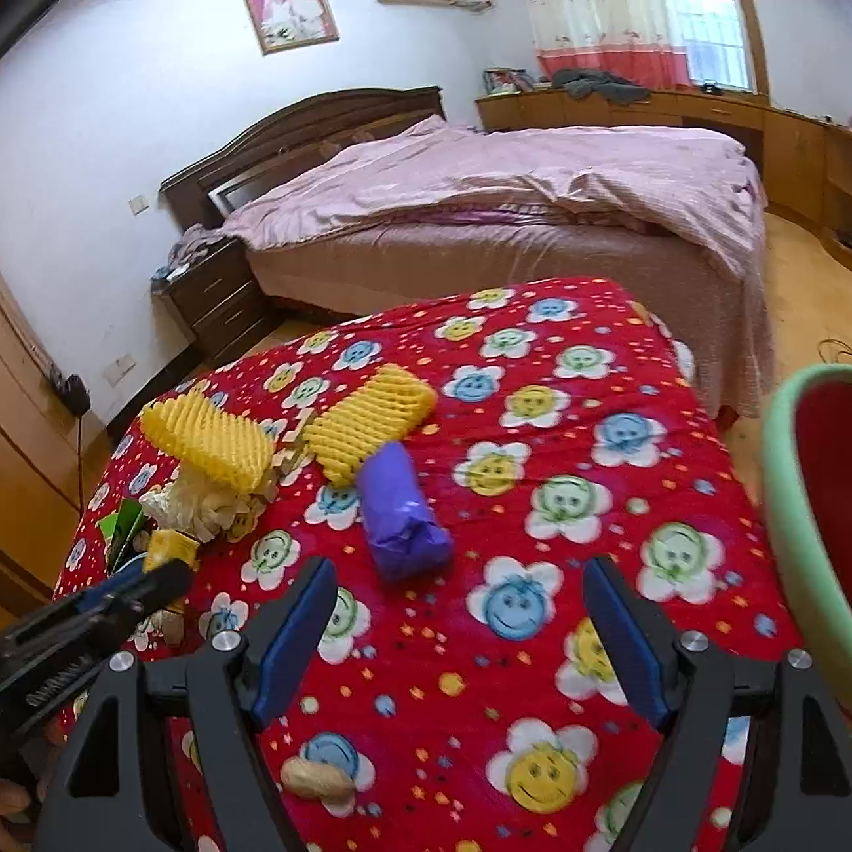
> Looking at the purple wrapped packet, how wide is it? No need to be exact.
To grasp the purple wrapped packet, the gripper must open about 32 millimetres.
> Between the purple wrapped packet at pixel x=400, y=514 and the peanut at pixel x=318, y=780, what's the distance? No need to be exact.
Measured in 3D, the distance from the purple wrapped packet to the peanut is 121 millimetres.
